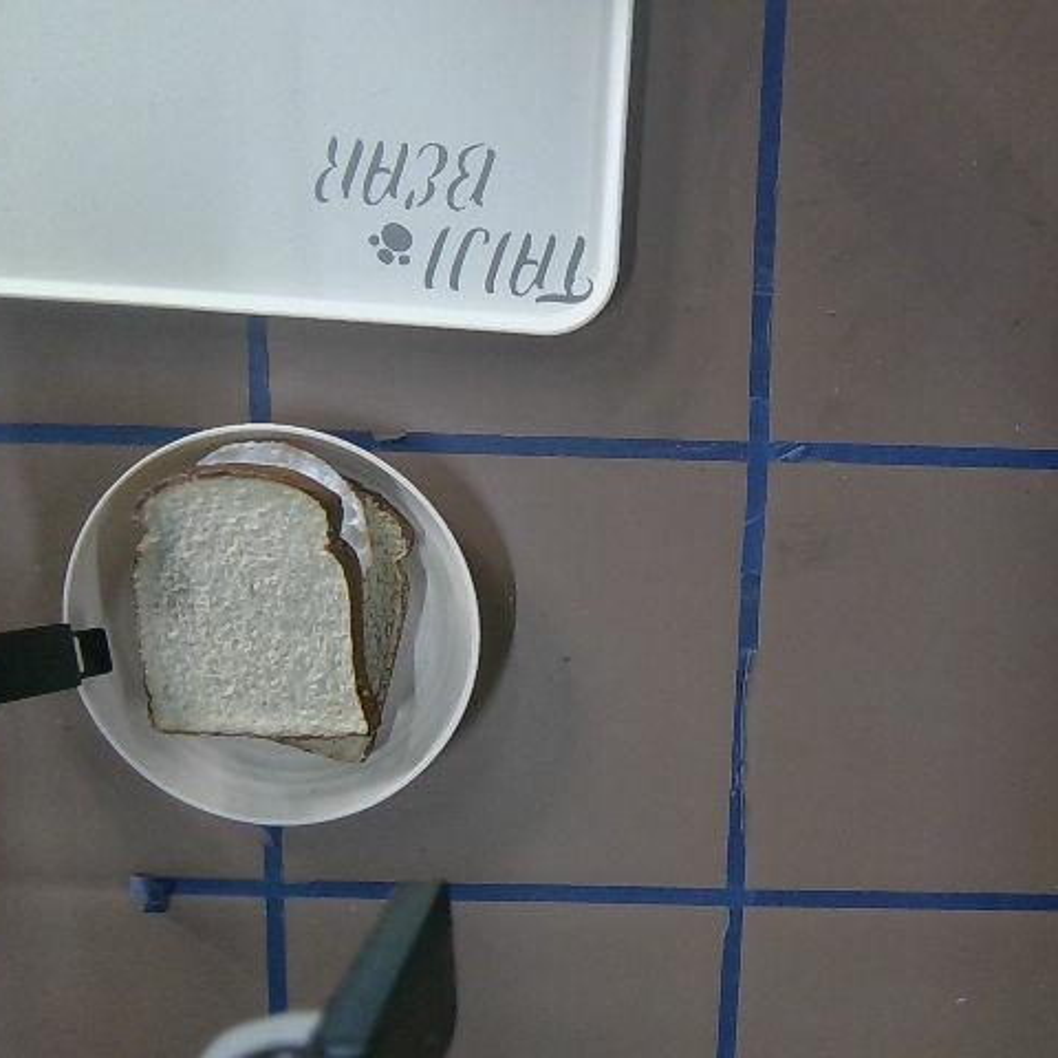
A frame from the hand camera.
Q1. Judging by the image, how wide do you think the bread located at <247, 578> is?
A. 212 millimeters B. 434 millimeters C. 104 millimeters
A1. C

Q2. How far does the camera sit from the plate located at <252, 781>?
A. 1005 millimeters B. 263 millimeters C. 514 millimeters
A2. C

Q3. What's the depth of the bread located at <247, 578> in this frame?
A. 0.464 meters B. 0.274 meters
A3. A

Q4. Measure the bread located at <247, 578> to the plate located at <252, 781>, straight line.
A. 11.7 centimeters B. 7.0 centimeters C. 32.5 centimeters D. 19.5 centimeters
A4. A

